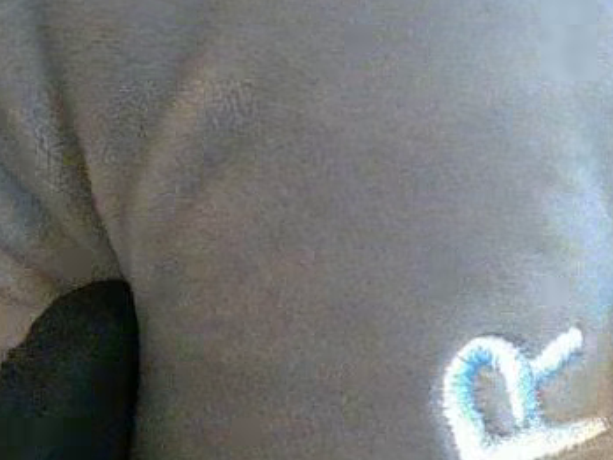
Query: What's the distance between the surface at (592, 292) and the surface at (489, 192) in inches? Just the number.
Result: 0.8
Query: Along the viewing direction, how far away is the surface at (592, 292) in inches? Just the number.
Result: 3.3
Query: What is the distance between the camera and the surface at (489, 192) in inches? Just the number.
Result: 3.0
